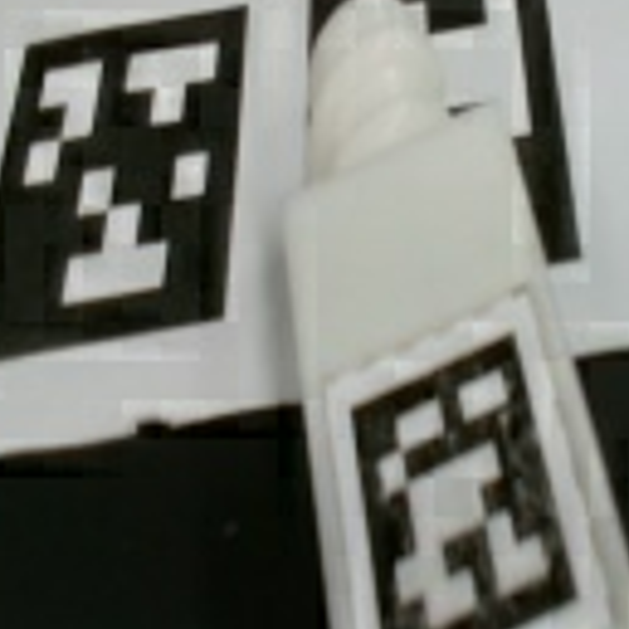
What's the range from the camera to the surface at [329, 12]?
around 16.0 centimetres
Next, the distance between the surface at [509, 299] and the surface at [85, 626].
around 7.0 centimetres
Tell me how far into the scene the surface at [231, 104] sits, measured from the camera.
around 15.5 centimetres
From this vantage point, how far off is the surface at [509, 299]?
around 8.9 centimetres
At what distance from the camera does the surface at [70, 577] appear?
around 12.4 centimetres
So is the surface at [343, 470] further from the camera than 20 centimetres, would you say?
no
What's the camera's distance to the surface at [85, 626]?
around 12.0 centimetres
